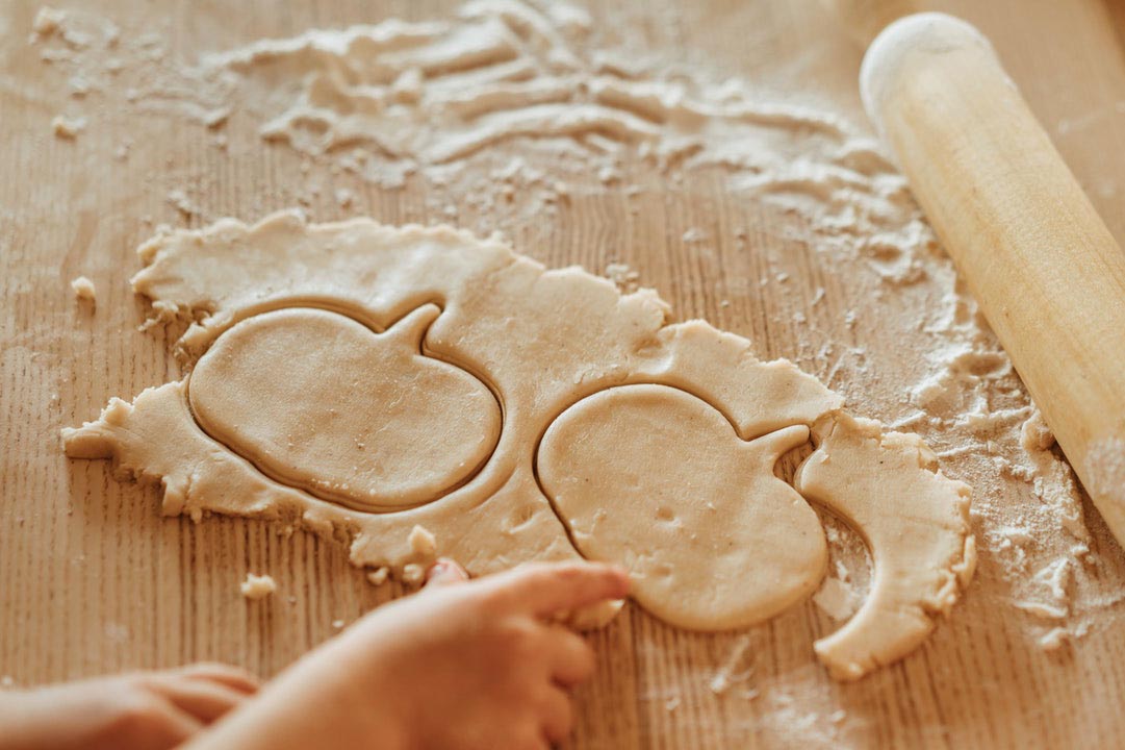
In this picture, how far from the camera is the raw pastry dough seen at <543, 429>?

Around 18 inches

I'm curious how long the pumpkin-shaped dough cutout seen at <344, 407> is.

Around 4 inches

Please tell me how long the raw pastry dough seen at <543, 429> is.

Around 10 inches

